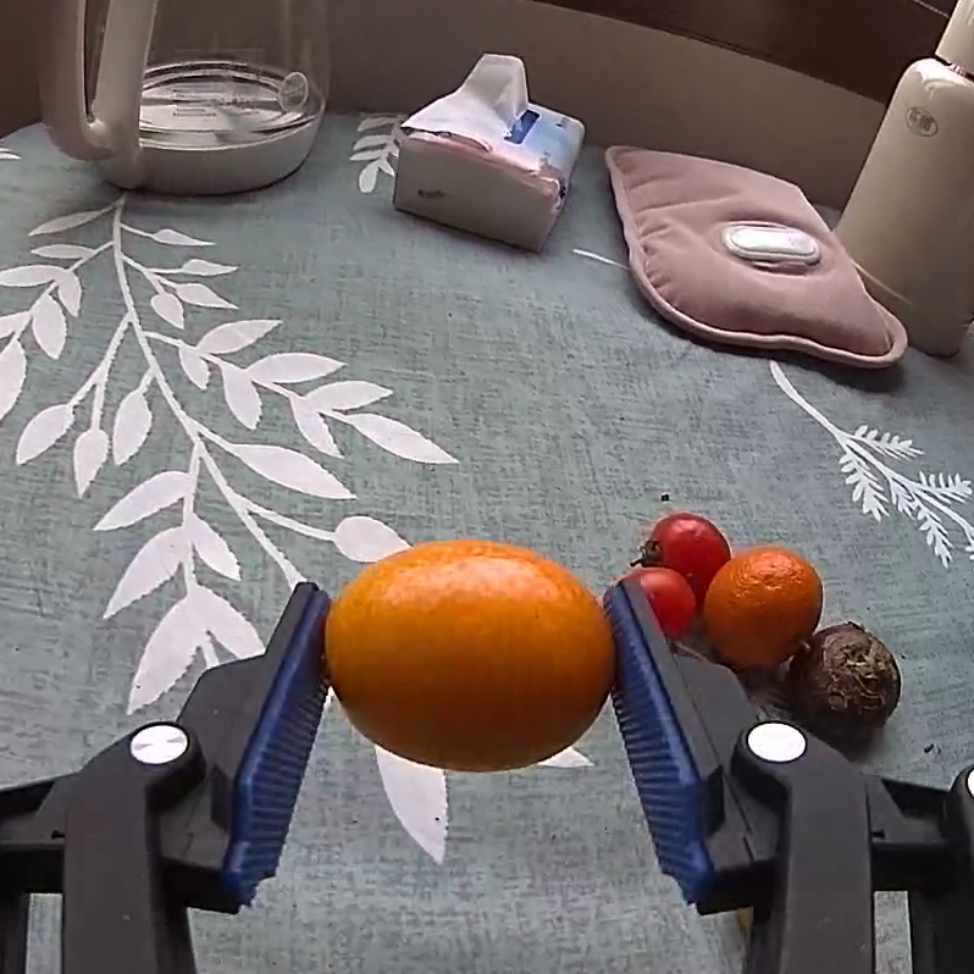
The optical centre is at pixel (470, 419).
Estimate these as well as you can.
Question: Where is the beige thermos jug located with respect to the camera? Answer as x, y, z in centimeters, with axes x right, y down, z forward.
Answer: (31.1, -15.6, 38.2)

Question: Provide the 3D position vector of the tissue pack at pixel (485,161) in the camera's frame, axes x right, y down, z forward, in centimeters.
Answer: (1.0, -13.6, 40.0)

